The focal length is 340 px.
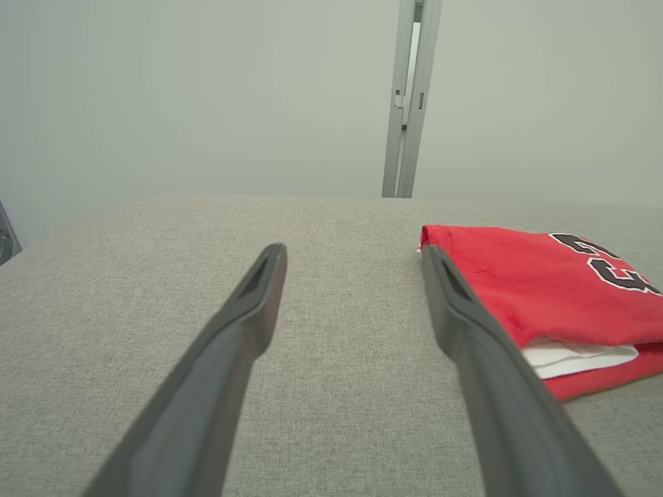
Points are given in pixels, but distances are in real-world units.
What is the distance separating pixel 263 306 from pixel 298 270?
26.5cm

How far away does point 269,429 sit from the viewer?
21.9 cm

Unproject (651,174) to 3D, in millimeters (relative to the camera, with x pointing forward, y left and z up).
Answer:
(845, -865, 200)

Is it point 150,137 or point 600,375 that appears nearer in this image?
point 600,375

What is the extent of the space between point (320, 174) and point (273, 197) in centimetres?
35.0

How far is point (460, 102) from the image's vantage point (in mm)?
751

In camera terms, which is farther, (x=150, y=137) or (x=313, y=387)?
(x=150, y=137)

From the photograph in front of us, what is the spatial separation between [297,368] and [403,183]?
687mm

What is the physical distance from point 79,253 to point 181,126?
1.619 ft

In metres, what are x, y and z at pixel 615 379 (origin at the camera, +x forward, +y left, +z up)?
(0.238, -0.210, -0.097)

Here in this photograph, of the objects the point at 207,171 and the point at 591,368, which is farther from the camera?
the point at 207,171

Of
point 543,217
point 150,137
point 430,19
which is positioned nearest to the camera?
point 543,217

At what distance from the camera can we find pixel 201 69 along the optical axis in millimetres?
717

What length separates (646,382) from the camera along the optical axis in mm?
244

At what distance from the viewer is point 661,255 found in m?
0.396

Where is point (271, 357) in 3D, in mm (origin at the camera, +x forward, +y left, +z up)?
(260, 45, -82)

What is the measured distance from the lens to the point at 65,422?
21.9cm

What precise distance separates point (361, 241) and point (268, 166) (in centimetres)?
51.0

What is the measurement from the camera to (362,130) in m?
0.789

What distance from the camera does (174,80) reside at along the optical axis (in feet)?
2.389

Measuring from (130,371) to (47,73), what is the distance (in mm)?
811

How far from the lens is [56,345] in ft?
0.879

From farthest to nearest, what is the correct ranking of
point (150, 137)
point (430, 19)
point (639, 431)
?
1. point (150, 137)
2. point (430, 19)
3. point (639, 431)
